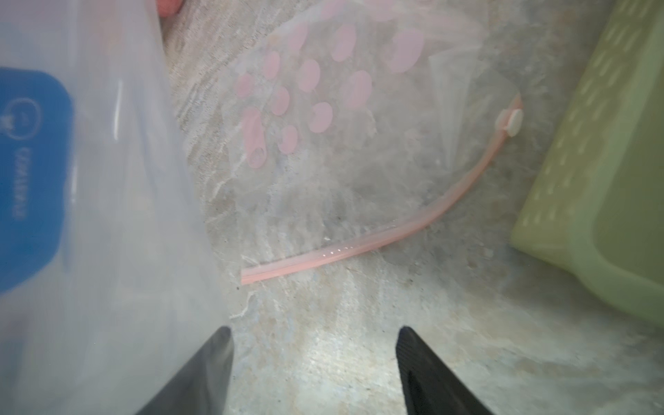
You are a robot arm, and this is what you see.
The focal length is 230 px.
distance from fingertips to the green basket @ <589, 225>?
around 104 mm

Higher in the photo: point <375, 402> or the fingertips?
the fingertips

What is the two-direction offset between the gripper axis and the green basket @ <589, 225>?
right by 92 mm and up by 47 mm

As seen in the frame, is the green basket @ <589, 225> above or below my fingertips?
above

